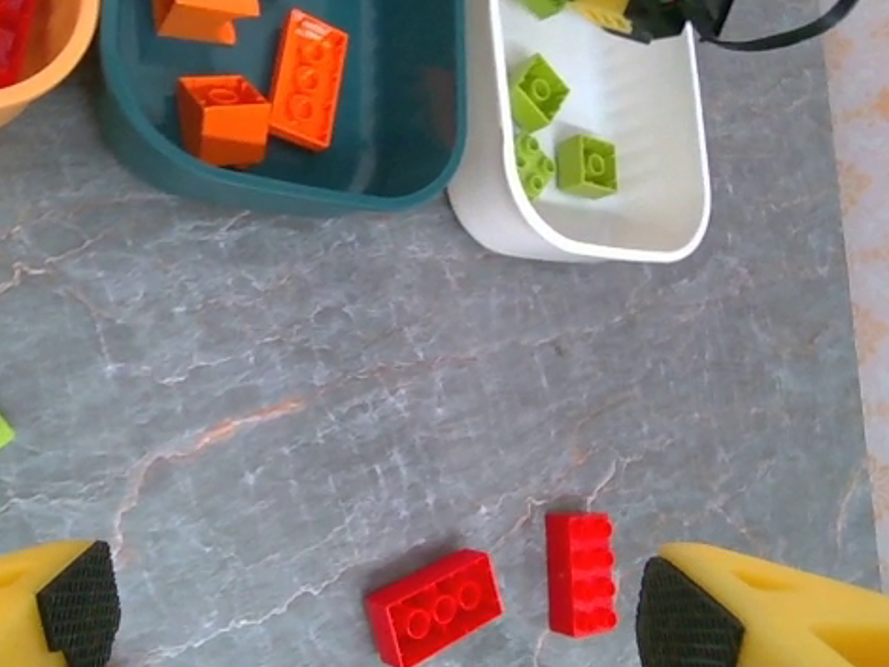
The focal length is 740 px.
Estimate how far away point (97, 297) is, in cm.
31.0
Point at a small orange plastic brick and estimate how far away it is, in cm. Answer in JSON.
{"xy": [312, 55], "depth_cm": 37.1}
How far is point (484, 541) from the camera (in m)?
0.40
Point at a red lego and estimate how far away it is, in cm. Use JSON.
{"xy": [446, 601], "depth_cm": 35.7}
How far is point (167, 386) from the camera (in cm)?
32.0
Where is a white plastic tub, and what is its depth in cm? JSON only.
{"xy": [635, 93], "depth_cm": 47.4}
